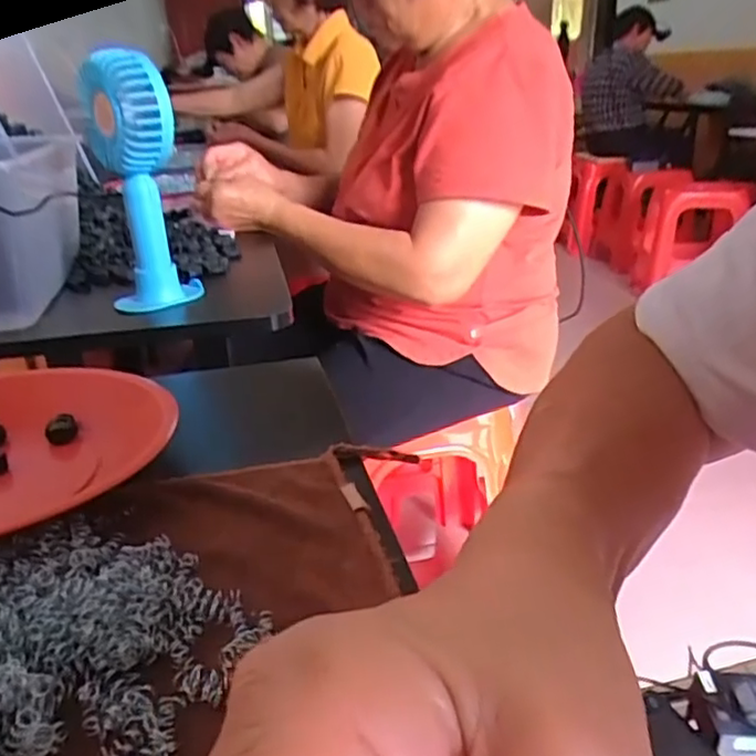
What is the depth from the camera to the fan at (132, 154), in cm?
63.8
